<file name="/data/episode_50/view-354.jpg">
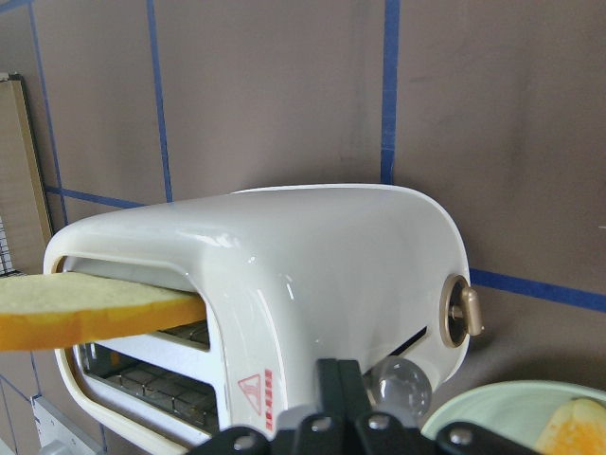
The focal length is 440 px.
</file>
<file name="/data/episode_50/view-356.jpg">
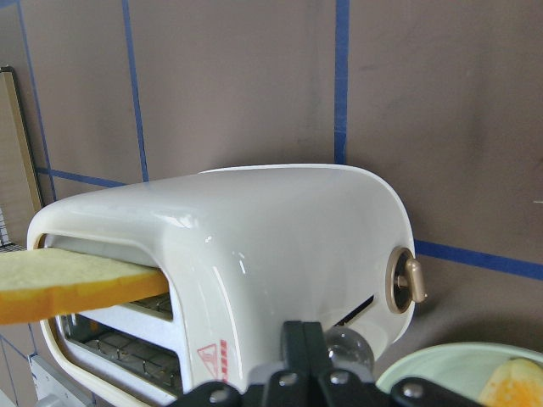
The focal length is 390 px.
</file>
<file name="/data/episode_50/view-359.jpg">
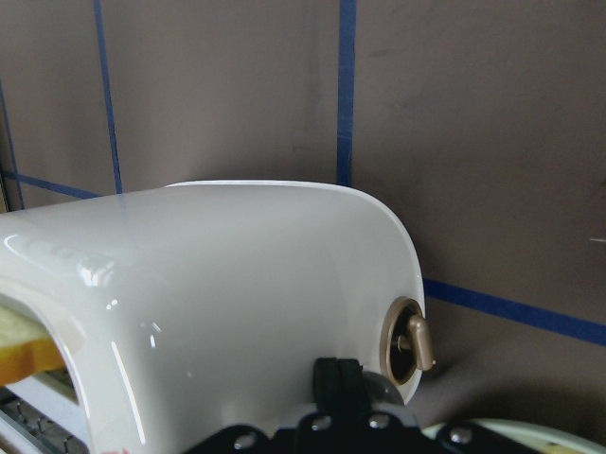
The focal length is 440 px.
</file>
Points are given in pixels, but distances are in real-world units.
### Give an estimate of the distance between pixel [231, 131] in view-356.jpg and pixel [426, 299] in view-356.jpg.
~8.3 inches

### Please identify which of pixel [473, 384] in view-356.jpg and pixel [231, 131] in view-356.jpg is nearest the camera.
Pixel [473, 384] in view-356.jpg is in front.

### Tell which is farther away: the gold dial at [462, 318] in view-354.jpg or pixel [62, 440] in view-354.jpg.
The more distant is pixel [62, 440] in view-354.jpg.

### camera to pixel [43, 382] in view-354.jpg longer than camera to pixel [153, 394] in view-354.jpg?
Yes

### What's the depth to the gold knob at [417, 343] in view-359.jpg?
Looks like 7.4 inches.

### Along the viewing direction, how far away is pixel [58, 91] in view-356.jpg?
20.4 inches, roughly.

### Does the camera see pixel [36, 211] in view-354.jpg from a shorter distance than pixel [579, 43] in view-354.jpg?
No

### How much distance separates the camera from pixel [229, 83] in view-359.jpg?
11.4 inches, roughly.

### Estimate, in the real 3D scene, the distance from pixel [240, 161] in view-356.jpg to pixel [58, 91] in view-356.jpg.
Estimated: 12.7 inches.

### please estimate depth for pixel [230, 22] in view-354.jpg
13.7 inches from the camera.

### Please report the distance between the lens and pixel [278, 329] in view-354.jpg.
Somewhere near 6.1 inches.

